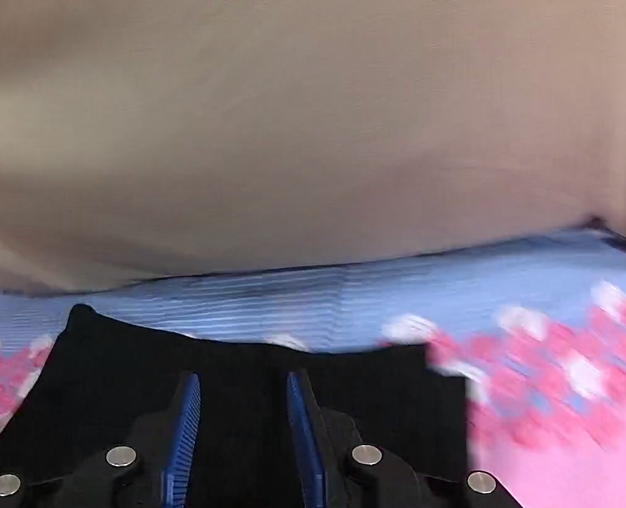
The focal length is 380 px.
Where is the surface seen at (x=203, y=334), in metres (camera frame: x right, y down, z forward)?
(-0.096, 0.072, 0.327)

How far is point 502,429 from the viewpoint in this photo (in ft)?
0.69

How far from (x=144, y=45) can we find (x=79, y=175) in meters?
0.10

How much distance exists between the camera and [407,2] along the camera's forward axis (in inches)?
5.92

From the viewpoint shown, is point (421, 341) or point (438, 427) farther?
point (421, 341)

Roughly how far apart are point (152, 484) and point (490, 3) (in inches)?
9.03

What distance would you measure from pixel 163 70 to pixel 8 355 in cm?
39.5

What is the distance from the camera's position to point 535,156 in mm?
212

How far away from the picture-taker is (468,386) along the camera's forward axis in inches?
9.33

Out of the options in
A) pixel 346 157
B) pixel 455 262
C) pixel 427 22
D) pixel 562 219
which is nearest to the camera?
pixel 427 22

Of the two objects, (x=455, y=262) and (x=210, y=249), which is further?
(x=455, y=262)

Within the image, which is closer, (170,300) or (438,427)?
(438,427)

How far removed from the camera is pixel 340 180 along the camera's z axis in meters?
0.22

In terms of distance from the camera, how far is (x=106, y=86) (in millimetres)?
177

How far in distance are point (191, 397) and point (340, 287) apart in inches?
9.66

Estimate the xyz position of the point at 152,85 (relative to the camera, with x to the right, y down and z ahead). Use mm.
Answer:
(-81, -92, 178)

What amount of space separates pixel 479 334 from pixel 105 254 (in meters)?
0.32

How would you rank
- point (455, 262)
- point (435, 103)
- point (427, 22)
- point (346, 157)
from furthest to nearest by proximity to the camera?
point (455, 262)
point (346, 157)
point (435, 103)
point (427, 22)

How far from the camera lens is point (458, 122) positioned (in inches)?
7.67

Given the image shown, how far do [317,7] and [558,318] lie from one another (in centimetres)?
28.0

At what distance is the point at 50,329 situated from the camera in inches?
14.54

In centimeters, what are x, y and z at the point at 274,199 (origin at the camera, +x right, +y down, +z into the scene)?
(-2.3, -3.4, 23.7)

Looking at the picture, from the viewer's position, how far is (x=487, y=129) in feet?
0.65
